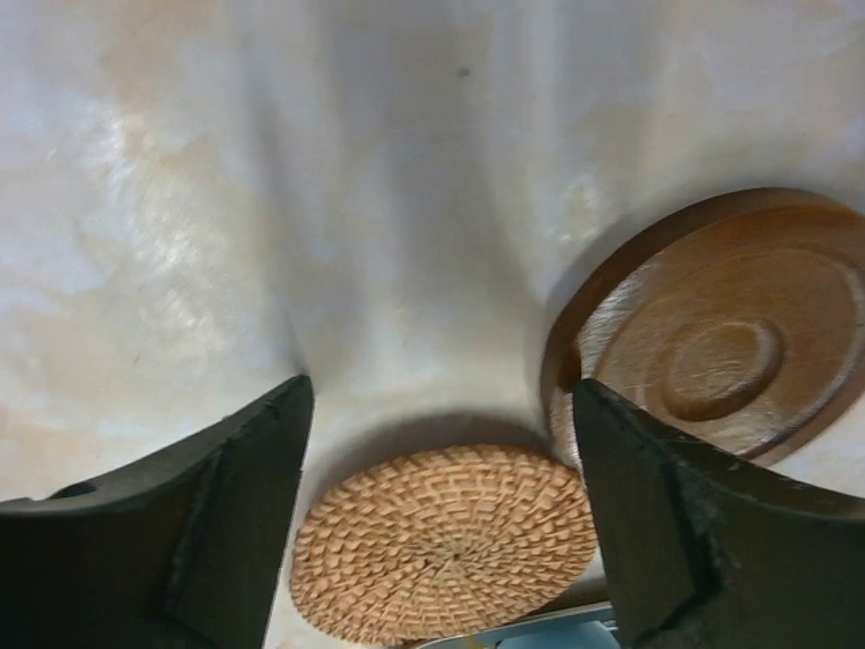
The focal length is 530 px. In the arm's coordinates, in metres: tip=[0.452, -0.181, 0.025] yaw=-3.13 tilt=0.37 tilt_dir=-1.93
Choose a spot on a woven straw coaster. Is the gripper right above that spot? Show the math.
Woven straw coaster: pixel (437, 544)
Spot straight below the gripper: (439, 376)
Offset right in the image ≈ -0.004 m
Offset up in the image ≈ -0.061 m
Image right, in the arm's axes = (cos(yaw), sin(yaw)) = (cos(-3.13), sin(-3.13)) = (-1.000, -0.012)
Image up, in the arm's axes = (-sin(yaw), cos(yaw)) = (0.012, -1.000)
Move = offset right · image right + offset up · image up = -0.004 · (-1.000, -0.012) + (-0.061) · (0.012, -1.000) = (0.003, 0.061) m
New position = tip + move = (0.452, -0.181) + (0.003, 0.061) = (0.455, -0.120) m
Distance to move = √(0.003² + 0.061²) = 0.061 m
Lined up (within 0.02 m)? 0.061 ≥ 0.02, so no
